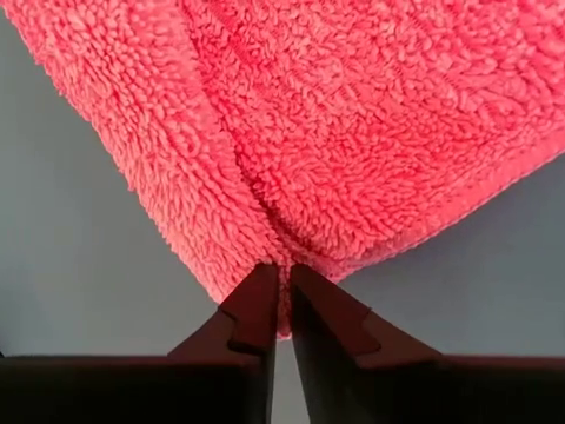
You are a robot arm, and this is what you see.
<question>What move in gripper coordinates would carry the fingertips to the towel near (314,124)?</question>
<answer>Right: 0.8cm, up: 4.2cm, forward: 0.7cm</answer>
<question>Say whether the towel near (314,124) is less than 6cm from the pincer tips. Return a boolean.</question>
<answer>True</answer>
